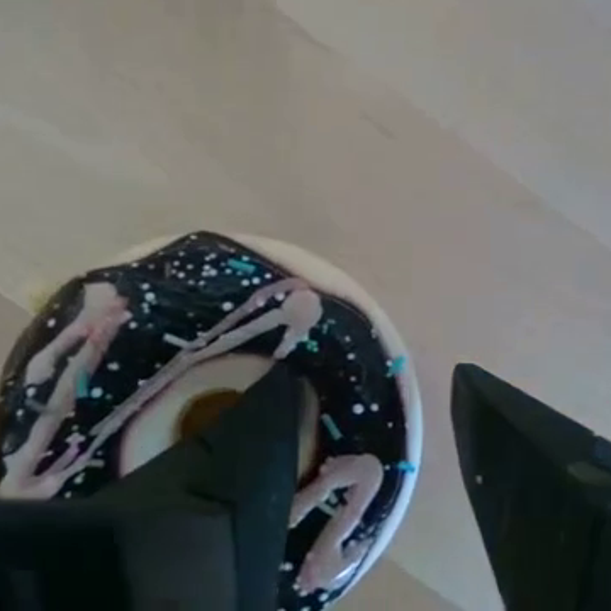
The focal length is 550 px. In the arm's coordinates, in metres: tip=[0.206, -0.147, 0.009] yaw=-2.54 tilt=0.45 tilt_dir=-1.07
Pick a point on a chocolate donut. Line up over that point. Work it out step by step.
Chocolate donut: at (348, 426)
Where the gripper would land: (388, 398)
Error right in the picture ≈ -0.009 m
Error up in the picture ≈ -0.004 m
Picture right, in the arm's axes = (cos(yaw), sin(yaw)) = (cos(-2.54), sin(-2.54)) = (-0.824, -0.566)
Picture up, in the arm's axes = (-sin(yaw), cos(yaw)) = (0.566, -0.824)
Move = error right * picture right + error up * picture up = -0.009 * (-0.824, -0.566) + (-0.004) * (0.566, -0.824) = (0.005, 0.008) m
Target = tip + move = (0.206, -0.147) + (0.005, 0.008) = (0.211, -0.139) m
Distance to move = sqrt(0.005^2 + 0.008^2) = 0.009 m
Lined up to begin with (within 0.02 m)? 0.009 < 0.02, so yes
